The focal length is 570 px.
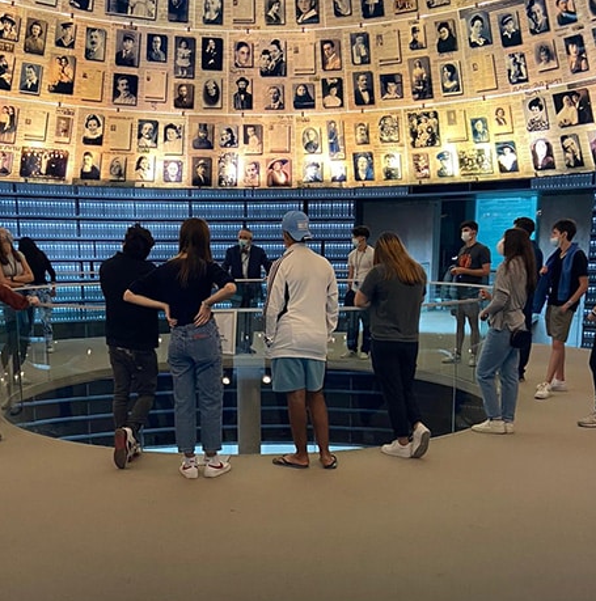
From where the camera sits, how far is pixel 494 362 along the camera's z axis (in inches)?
174

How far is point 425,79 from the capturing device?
1029 cm

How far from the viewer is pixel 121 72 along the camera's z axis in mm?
10155

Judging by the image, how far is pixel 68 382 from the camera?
6.28m

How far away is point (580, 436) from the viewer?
182 inches

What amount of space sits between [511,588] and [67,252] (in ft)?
30.5

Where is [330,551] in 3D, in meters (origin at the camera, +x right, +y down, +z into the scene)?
(0.15, 1.19, 2.79)

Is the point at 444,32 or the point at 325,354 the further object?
the point at 444,32

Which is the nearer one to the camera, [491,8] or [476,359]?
[476,359]

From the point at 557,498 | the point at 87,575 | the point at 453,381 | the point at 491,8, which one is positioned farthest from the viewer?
the point at 491,8

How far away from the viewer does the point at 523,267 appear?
170 inches

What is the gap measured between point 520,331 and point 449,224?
6.91 metres

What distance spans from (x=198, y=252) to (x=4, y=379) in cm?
295

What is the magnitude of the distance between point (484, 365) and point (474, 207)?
678cm

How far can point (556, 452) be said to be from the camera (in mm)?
4253

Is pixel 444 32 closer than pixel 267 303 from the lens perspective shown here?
No

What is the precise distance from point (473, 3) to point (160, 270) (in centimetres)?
859

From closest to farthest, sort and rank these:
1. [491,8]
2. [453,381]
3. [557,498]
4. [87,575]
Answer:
[87,575] < [557,498] < [453,381] < [491,8]

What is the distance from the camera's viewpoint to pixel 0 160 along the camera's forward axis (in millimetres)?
9339

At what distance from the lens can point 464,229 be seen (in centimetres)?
658

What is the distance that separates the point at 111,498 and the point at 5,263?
3344mm

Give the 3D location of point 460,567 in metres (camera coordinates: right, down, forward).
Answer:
(0.73, 1.20, 2.68)

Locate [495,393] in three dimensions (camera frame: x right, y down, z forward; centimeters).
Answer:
(156, 73, 467)
